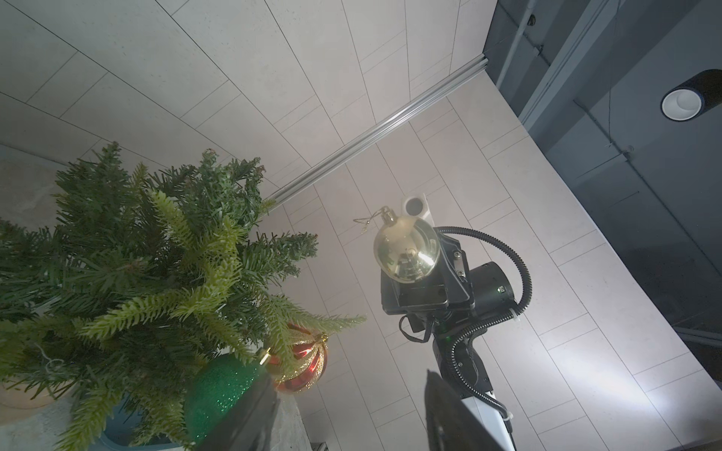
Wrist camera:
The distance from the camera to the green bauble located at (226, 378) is 16.1 cm.
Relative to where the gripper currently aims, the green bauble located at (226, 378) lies 8.0 cm to the left and 6.1 cm down.
